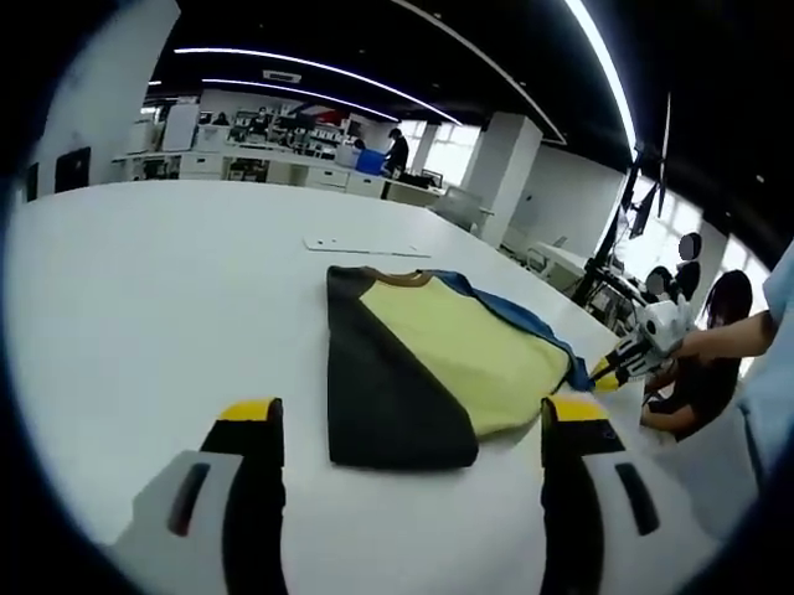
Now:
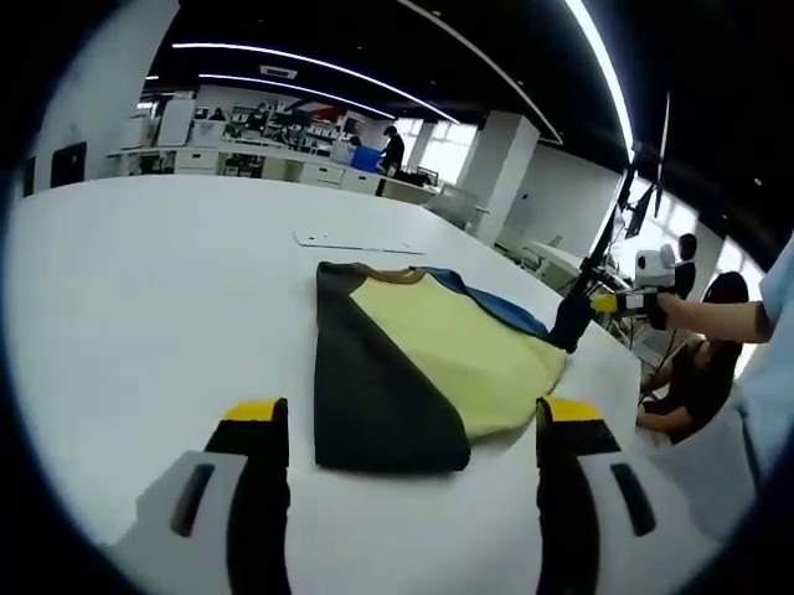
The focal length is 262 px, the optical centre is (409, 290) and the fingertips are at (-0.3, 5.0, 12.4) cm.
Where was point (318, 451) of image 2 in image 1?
[332, 449]
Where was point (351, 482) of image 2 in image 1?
[363, 479]
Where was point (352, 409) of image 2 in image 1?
[364, 409]
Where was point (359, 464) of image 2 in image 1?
[371, 461]
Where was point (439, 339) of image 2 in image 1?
[447, 340]
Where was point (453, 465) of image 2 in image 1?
[461, 462]
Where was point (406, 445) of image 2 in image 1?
[416, 443]
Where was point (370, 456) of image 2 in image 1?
[382, 453]
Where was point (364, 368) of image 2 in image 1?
[374, 371]
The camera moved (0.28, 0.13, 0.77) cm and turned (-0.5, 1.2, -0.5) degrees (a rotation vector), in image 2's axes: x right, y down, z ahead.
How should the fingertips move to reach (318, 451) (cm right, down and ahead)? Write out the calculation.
In image 1: (332, 449)
Lens distortion: too large to triangulate
Depth by eye: about 14.0 cm
Right of the camera: about -6.0 cm
Down from the camera: about 10.5 cm
Offset = (right, down, depth) - fingertips = (-6.0, 10.5, 14.0) - (-0.3, 5.0, 12.4) = (-5.7, 5.5, 1.6) cm
Between the fingers? no
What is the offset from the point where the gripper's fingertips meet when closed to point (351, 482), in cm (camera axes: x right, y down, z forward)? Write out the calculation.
In image 1: (363, 479)
Lens distortion: too large to triangulate
Depth by eye: about 13.4 cm
Right of the camera: about -3.8 cm
Down from the camera: about 12.5 cm
Offset = (right, down, depth) - fingertips = (-3.8, 12.5, 13.4) - (-0.3, 5.0, 12.4) = (-3.5, 7.5, 1.0) cm
Between the fingers? no
